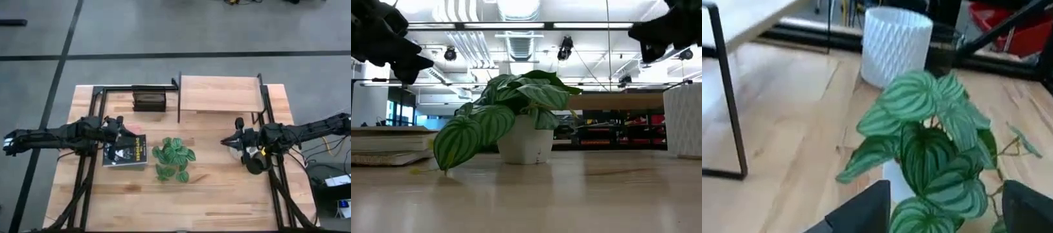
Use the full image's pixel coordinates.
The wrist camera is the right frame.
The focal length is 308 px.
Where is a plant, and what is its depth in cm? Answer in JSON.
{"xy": [935, 156], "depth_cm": 27.4}
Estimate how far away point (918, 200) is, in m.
0.241
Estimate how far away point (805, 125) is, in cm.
42.5
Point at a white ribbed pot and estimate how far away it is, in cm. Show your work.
Location: (896, 43)
Edges: (862, 44), (926, 52)
Span in the image = sqrt((926 - 862)^2 + (52 - 44)^2) = 64 px
Real span: about 12.7 cm
Distance from the camera = focal length * real span / span in the image = 308 * 12.7 / 64 = 61.1 cm
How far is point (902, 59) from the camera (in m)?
0.584
